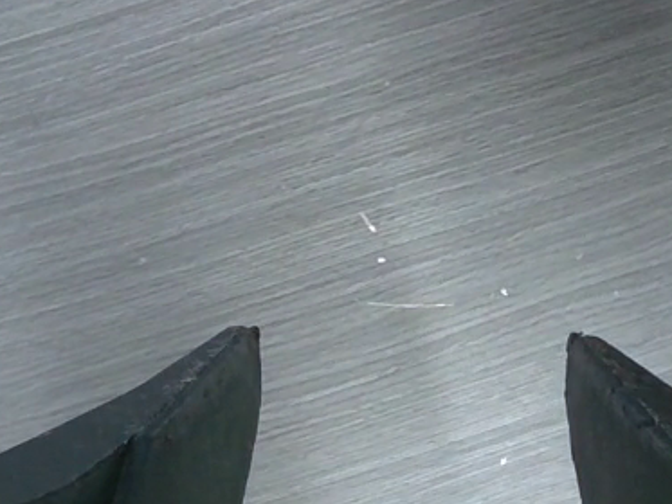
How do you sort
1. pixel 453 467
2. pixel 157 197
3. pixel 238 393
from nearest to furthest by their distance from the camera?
pixel 238 393 → pixel 453 467 → pixel 157 197

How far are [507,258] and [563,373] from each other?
0.06 m

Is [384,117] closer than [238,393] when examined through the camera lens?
No

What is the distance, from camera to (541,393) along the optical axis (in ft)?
1.09

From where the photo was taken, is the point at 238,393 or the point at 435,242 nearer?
the point at 238,393

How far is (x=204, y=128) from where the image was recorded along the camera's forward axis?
0.36 meters

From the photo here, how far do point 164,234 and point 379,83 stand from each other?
0.12 meters

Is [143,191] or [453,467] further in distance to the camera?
[143,191]

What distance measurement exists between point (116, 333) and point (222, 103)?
0.368 ft

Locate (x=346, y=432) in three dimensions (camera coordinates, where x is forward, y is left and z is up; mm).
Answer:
(340, -6, -79)

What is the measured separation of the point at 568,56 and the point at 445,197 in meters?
0.09

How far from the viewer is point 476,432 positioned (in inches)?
13.13

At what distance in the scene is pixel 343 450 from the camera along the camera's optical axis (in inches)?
13.36

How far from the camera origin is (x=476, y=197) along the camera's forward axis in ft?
1.12

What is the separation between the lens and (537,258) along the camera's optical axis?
33.7cm

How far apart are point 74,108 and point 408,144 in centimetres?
15.1

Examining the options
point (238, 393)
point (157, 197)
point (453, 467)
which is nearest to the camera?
point (238, 393)

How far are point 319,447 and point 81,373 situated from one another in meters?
0.11

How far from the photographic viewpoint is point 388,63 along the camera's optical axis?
35.1cm

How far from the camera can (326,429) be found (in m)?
0.34

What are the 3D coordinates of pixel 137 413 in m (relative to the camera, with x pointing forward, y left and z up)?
(0.103, 0.025, -0.021)

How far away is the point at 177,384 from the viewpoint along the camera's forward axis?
0.12 m

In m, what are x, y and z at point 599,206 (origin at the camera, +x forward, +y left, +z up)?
(0.336, -0.117, 0.020)
